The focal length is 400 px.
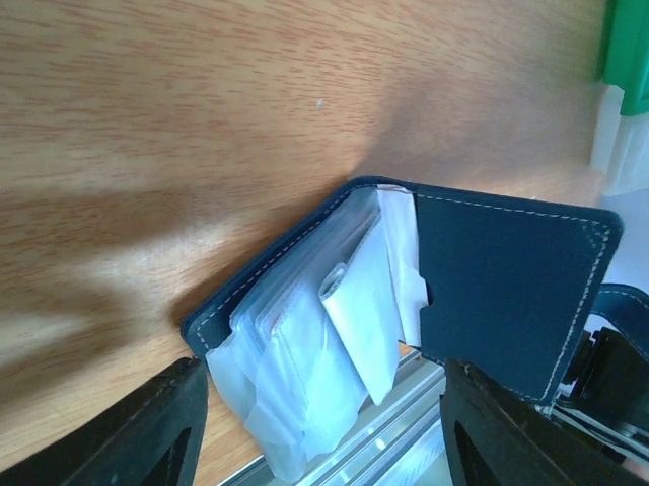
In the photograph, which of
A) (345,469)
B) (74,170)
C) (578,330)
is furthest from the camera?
(345,469)

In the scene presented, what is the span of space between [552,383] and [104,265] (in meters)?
0.149

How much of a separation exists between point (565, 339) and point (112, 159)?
143mm

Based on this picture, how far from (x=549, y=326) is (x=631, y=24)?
0.285m

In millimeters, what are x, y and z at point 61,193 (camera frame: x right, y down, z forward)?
(-52, -9, 79)

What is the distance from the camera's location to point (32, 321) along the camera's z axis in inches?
3.27

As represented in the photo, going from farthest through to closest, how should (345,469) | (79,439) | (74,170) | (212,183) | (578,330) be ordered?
(345,469)
(578,330)
(212,183)
(74,170)
(79,439)

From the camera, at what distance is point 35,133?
0.237 feet

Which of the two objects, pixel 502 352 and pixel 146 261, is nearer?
pixel 146 261

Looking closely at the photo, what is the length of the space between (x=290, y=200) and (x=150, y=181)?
45mm

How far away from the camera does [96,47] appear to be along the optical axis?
0.074m

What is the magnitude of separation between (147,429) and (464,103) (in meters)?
0.181

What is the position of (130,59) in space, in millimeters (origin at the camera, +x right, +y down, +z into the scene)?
(-38, -36, 79)

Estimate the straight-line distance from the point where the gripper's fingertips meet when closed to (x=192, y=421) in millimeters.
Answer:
31

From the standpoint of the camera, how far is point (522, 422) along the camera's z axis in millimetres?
63

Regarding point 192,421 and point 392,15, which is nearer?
point 192,421

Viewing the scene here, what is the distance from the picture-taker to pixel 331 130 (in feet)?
0.418

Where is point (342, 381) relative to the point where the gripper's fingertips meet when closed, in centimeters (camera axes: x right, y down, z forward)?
(0.7, 1.7, 4.7)

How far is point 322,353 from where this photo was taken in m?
0.128

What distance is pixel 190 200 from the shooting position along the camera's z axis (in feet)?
0.328

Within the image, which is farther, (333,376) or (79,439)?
(333,376)

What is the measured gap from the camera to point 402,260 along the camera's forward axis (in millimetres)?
143

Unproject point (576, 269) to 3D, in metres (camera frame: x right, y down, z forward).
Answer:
(0.076, 0.009, 0.117)

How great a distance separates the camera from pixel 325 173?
13.3 cm

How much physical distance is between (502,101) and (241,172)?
17.1 cm

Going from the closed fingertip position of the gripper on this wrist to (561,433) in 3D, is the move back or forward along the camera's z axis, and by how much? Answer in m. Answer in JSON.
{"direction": "back", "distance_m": 0.035}

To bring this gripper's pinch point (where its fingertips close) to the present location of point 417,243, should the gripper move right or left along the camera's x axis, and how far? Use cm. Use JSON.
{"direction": "right", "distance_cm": 3.3}
